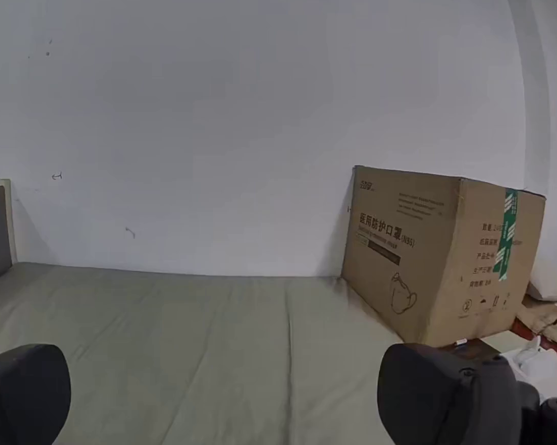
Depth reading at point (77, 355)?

520 millimetres.

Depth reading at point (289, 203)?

1190 millimetres.

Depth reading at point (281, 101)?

1092 millimetres.

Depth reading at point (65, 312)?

674 millimetres.

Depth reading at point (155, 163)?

1024 millimetres.

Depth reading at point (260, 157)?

1121 millimetres.

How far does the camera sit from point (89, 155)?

947 millimetres.

